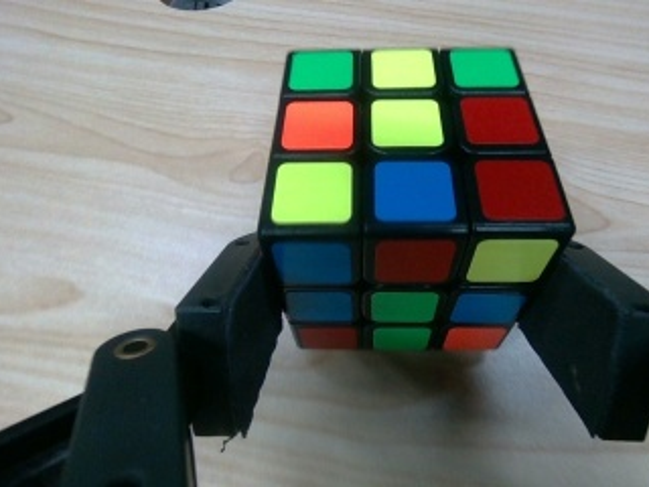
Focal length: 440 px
<question>What is the depth value of the point at (90, 31)?
[A] 14.7 inches
[B] 46.7 inches
[C] 8.3 inches
[D] 26.2 inches</question>
<answer>[C] 8.3 inches</answer>
<question>What's the distance to the puzzle cube at (414, 193) from the camera position?
[A] 1.4 inches
[B] 2.8 inches</question>
<answer>[B] 2.8 inches</answer>
<question>closer one? the point at (104, 116) / the point at (211, 295)
[A] the point at (104, 116)
[B] the point at (211, 295)</question>
<answer>[B] the point at (211, 295)</answer>
<question>Is it more than 7 inches from the camera to the point at (437, 319)?
[A] No
[B] Yes</question>
<answer>[A] No</answer>
<question>Find the distance between the point at (394, 207) and the camera.
[A] 1.6 inches
[B] 0.9 inches
[C] 2.8 inches
[D] 4.8 inches</question>
<answer>[C] 2.8 inches</answer>
<question>please estimate depth for the point at (78, 335)
[A] 10.9 inches
[B] 5.5 inches</question>
<answer>[B] 5.5 inches</answer>
<question>How far is it from the point at (104, 116) over to the puzzle cube at (414, 193)?
[A] 9.5 inches
[B] 6.2 inches
[C] 4.1 inches</question>
<answer>[B] 6.2 inches</answer>
<question>quick q: the point at (3, 90) under 4 inches from the cam?
[A] No
[B] Yes</question>
<answer>[A] No</answer>
